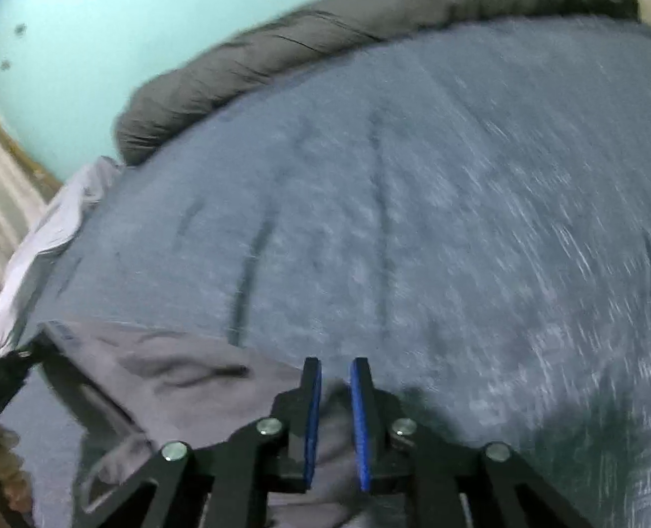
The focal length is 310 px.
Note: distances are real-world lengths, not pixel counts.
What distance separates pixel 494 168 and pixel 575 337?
0.472 feet

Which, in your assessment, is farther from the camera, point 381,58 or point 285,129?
point 381,58

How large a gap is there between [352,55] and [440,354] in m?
0.72

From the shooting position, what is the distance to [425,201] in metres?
0.21

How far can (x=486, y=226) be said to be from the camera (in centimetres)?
17.7

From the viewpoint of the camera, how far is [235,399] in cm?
15.4

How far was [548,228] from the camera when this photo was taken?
0.15 meters

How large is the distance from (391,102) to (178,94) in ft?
2.39

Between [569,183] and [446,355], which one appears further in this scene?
[569,183]

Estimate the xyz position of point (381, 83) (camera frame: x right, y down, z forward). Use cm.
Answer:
(8.6, -28.9, 42.0)

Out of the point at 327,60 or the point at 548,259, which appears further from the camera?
the point at 327,60

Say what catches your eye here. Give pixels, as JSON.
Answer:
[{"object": "grey garment", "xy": [170, 376]}]

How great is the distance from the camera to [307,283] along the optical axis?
0.694 ft

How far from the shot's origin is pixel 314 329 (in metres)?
0.19

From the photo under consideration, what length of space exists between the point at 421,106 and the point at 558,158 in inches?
7.11

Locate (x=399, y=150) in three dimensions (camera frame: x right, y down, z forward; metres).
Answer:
(0.068, -0.108, 0.270)

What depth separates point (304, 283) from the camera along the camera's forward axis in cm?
21.3

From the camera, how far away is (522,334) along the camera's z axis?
12.8 cm
